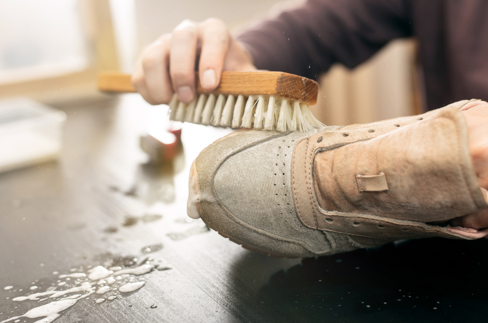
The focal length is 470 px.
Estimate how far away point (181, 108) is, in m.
0.425
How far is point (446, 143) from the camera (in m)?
0.268
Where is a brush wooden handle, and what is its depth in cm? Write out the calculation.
Pixel: (235, 85)
Edges: (98, 81), (317, 86)
Size in the image = sqrt((317 - 98)**2 + (86 - 81)**2) = 219 px
Physical size ~ 17.0 cm
Depth = focal length * physical size / size in the image = 470 * 17.0 / 219 = 36.5 cm
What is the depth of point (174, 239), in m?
0.389
